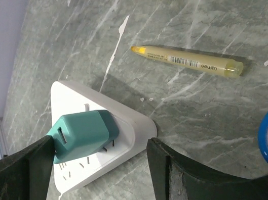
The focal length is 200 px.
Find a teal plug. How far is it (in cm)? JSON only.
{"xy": [83, 135], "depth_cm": 13.7}
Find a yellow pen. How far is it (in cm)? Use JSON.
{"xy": [187, 60], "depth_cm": 14.5}
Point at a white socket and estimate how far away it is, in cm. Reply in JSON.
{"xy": [132, 124], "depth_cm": 15.2}
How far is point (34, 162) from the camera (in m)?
0.11
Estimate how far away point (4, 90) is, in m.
0.68
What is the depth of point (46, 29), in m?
0.42
